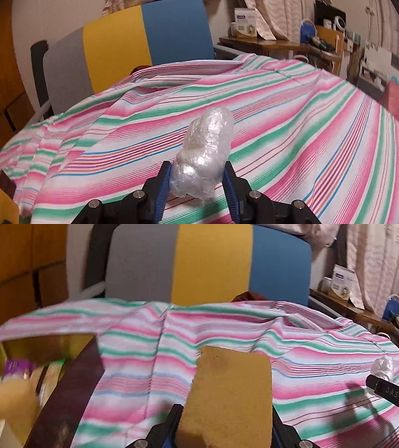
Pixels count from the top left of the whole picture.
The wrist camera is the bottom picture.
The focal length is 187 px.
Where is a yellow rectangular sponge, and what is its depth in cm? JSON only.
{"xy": [226, 414], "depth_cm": 9.2}
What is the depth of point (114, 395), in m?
0.179
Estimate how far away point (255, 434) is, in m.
0.083
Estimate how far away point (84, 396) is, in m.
0.157
